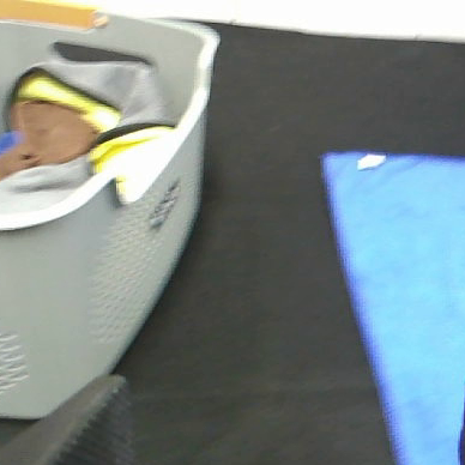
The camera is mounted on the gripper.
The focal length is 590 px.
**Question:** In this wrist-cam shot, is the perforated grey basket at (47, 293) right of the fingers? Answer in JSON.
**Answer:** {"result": false}

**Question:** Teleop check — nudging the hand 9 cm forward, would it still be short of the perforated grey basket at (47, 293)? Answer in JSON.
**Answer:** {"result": true}

